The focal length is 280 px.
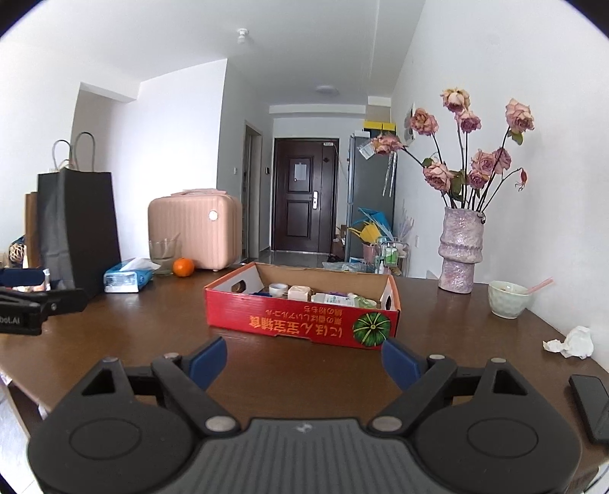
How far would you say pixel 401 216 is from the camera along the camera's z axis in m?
2.75

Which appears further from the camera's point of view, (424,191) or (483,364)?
(424,191)

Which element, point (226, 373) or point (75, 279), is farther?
point (75, 279)

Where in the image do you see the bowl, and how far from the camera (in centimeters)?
[508,298], 52.3 centimeters

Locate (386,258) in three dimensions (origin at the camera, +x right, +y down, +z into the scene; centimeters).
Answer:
(63.7, -12.7, 216.7)

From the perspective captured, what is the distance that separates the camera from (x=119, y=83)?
7.667ft

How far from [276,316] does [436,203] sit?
1568mm

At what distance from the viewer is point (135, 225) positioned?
3.12 meters

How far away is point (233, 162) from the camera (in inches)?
130.89

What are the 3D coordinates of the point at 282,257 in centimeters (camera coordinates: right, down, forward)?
(-39.3, -27.9, 477.9)

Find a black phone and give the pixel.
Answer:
(592, 402)

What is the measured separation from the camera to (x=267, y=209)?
193.74 inches

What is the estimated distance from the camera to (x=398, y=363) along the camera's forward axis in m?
0.11

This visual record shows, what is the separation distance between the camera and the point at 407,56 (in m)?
2.03

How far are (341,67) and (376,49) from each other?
762mm

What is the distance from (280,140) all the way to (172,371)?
17.547 ft

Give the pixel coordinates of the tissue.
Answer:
[573,342]

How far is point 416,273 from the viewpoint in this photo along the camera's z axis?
2024mm

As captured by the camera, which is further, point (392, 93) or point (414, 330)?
point (392, 93)

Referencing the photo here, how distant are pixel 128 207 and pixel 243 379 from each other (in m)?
3.67
